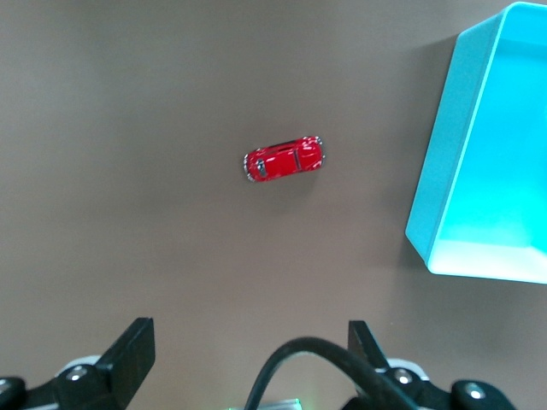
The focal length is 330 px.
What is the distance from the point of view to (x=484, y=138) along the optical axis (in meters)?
0.437

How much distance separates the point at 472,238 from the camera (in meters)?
0.476

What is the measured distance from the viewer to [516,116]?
0.428m

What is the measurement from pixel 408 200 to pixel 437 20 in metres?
0.224

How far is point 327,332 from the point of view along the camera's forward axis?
517 millimetres

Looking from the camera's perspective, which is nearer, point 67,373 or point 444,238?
point 67,373

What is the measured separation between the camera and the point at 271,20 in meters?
0.386

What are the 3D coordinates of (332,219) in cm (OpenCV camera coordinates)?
(7.9, 1.8, 46.4)

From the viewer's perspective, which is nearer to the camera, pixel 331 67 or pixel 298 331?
pixel 331 67

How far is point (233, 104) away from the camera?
0.412 m

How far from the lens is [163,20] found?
38.2 centimetres

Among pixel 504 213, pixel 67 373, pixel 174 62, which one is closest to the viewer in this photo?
pixel 67 373

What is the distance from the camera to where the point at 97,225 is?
0.455m

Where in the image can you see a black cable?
(342, 360)

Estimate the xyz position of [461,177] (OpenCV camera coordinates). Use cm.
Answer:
(25.6, -4.0, 45.2)

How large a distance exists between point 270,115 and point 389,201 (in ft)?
0.660

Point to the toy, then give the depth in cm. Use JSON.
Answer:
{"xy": [284, 159], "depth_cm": 38.1}

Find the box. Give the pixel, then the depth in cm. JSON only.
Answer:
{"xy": [444, 163], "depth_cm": 37.7}

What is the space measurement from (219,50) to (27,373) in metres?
0.567

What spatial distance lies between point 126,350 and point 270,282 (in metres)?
0.375
